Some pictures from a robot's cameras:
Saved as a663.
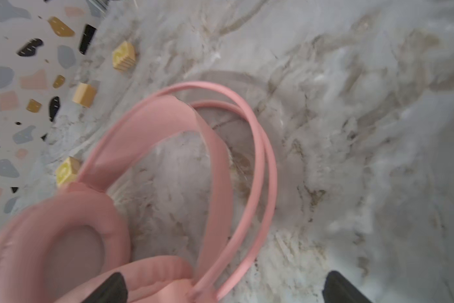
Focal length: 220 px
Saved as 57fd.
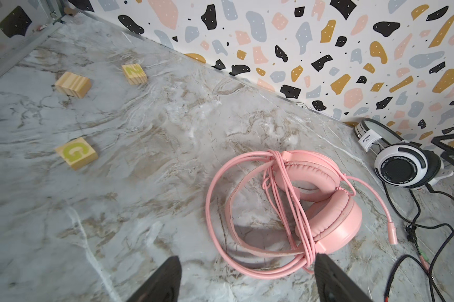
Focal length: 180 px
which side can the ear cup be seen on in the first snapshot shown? left
